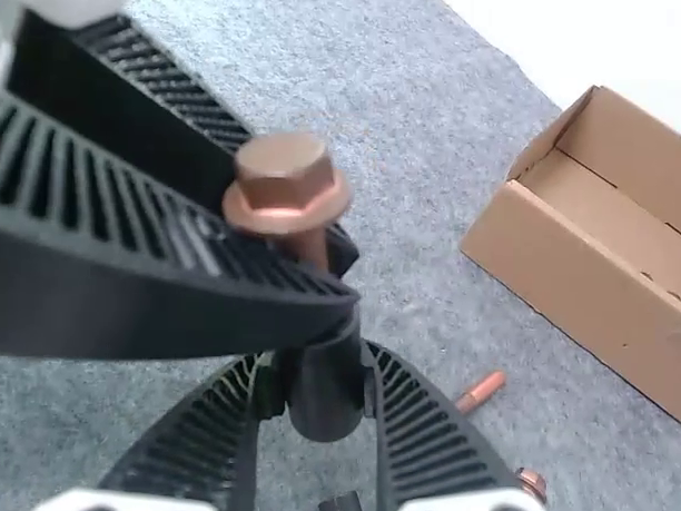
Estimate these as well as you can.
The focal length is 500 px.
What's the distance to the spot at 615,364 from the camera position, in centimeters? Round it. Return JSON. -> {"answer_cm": 31}
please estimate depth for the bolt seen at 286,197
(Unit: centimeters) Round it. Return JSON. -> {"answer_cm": 8}
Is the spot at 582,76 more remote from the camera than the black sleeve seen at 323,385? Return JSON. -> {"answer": true}
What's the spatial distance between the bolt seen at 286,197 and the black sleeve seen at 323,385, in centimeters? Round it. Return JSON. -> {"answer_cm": 5}
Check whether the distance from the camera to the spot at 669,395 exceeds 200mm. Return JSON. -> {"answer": true}
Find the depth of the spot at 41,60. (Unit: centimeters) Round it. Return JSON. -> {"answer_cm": 8}
